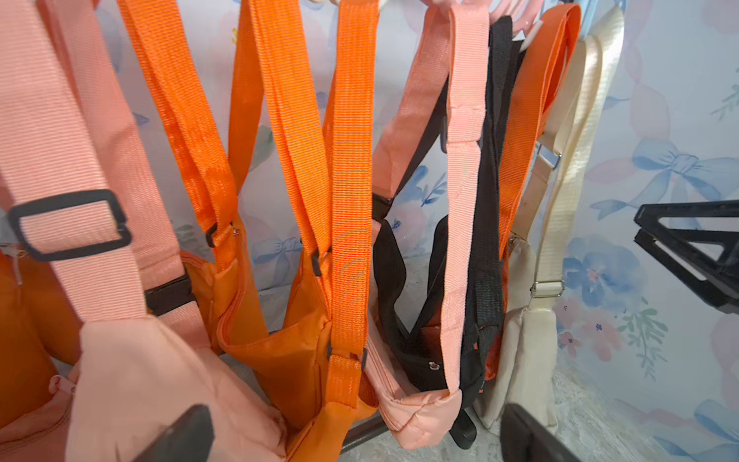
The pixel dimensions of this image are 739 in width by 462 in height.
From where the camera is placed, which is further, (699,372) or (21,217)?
(699,372)

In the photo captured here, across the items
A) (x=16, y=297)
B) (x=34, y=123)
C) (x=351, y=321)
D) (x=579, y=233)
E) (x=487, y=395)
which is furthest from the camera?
(x=579, y=233)

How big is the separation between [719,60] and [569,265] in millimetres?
388

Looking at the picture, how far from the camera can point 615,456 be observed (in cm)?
54.0

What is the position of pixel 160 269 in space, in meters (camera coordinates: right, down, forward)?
(-0.176, 0.031, 0.275)

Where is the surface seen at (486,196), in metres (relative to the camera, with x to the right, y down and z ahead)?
(0.107, -0.030, 0.310)

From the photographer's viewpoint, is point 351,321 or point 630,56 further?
point 630,56

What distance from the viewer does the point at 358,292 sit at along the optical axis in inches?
9.39

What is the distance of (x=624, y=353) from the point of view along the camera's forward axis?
26.07 inches

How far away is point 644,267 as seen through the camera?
0.619 meters

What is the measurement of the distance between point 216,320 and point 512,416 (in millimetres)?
318

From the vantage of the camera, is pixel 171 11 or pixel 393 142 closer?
pixel 171 11

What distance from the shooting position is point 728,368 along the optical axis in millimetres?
544

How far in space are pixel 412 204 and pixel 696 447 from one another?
62.8 cm

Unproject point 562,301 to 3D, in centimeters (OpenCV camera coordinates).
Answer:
(42.3, 14.5, 75.0)

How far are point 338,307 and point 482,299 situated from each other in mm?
157

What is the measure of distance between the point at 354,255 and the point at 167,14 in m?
0.171

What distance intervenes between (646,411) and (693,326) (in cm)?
18.1

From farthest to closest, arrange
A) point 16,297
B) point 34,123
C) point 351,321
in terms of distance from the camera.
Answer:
point 16,297
point 351,321
point 34,123

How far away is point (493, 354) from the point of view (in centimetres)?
46.6

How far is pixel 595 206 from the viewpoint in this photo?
0.673m

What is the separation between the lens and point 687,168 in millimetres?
554

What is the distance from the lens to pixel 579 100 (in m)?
0.330
